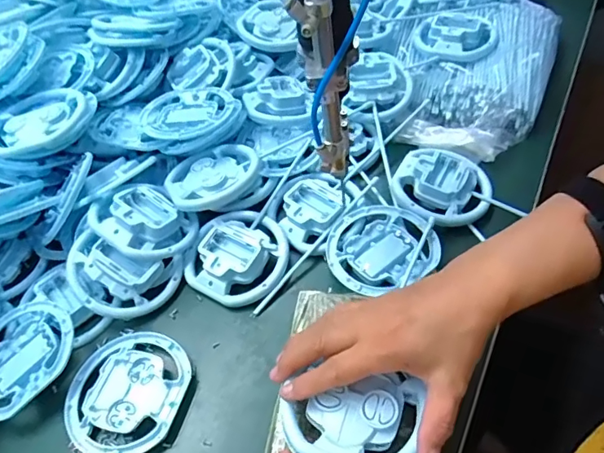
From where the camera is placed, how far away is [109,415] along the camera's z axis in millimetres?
394

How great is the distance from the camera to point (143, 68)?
1.928ft

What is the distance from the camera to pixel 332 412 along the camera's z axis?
1.101 ft

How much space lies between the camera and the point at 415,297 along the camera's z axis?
332 millimetres

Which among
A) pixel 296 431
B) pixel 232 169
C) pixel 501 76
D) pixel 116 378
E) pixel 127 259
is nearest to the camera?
pixel 296 431

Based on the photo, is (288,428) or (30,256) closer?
(288,428)

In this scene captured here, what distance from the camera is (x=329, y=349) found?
1.077ft

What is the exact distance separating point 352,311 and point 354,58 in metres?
0.18

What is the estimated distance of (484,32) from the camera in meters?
0.63

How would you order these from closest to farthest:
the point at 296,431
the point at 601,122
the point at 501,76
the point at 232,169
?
the point at 296,431 → the point at 232,169 → the point at 501,76 → the point at 601,122

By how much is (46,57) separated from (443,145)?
478mm

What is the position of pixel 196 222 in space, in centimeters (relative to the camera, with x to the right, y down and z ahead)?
(-10.9, -0.5, 49.3)

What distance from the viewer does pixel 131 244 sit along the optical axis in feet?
1.52

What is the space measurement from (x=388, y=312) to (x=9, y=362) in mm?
339

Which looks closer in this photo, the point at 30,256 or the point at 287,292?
the point at 287,292

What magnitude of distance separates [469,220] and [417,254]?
2.80 inches

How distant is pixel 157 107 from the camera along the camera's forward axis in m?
0.58

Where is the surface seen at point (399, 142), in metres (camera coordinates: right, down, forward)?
(0.117, -0.101, 0.571)

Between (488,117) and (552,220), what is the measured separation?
26.2 centimetres

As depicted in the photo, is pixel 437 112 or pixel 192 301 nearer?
pixel 192 301

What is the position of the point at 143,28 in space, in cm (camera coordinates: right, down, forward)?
(-19.1, -23.7, 57.1)

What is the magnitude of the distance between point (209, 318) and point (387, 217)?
0.665 feet

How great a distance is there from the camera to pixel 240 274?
0.45m
